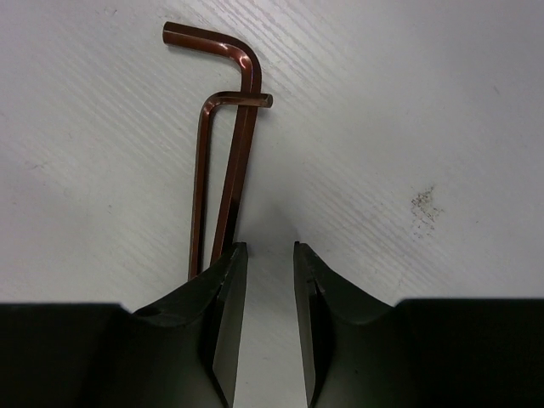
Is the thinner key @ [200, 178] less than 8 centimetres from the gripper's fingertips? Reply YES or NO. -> YES
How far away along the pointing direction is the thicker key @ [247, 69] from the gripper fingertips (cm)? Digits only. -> 4.0
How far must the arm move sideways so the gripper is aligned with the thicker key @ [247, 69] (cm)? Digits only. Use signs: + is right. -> -0.8
